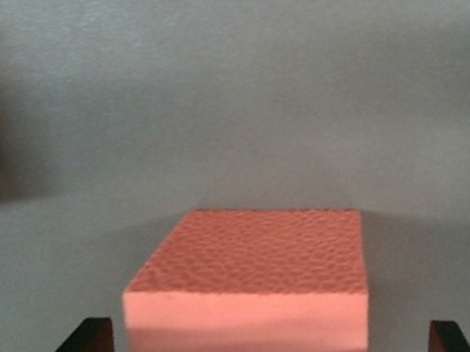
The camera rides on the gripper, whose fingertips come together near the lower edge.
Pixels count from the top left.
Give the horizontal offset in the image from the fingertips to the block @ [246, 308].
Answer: Left 3 mm
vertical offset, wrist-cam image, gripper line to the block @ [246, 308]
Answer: Up 26 mm
